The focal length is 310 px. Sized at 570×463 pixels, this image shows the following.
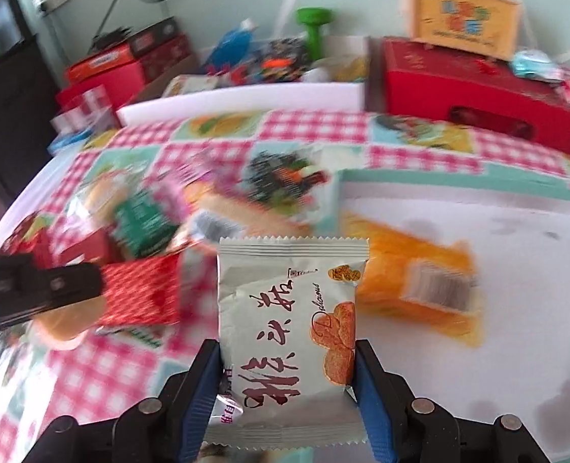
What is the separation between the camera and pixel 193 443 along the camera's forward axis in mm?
69

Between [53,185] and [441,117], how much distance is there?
60.5 cm

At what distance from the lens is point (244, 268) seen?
0.131 meters

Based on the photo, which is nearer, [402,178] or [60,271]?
[60,271]

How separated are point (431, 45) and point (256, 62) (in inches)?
13.89

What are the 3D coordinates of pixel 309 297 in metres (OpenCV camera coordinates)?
(0.009, 0.025, 0.117)

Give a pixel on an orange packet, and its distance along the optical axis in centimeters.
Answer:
(409,277), 15.6 centimeters

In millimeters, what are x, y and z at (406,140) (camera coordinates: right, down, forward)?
(131, -101, 311)

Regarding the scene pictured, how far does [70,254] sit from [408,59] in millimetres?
531

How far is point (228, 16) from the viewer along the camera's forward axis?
23.21 inches

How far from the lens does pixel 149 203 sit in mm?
280

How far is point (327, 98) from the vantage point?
386 millimetres

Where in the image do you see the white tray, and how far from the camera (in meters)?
(530, 252), 0.207 meters

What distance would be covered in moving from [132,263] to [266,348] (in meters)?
0.163

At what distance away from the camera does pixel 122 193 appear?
29.2cm

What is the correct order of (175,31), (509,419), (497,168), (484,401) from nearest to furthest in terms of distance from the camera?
(509,419), (484,401), (497,168), (175,31)

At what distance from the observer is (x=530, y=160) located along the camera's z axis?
268 mm

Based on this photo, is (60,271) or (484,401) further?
(484,401)

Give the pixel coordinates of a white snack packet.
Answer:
(289, 338)

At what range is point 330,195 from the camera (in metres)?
0.285
